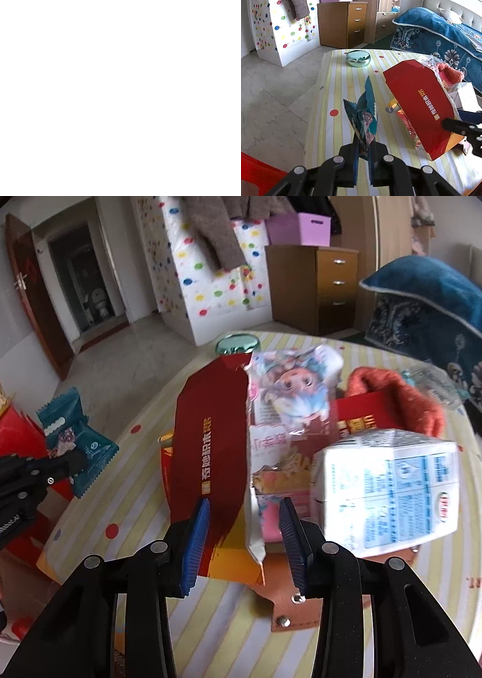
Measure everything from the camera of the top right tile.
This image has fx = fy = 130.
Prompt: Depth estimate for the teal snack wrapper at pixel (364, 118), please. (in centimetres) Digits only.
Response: 10.2

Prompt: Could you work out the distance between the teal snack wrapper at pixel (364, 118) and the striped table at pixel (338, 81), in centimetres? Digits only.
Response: 19.0

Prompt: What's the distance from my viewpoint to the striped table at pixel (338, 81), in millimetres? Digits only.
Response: 277

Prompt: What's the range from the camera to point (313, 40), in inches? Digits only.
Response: 53.8

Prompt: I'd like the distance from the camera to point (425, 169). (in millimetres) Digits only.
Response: 62

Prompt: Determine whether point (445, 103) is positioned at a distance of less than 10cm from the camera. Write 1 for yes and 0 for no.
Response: 0

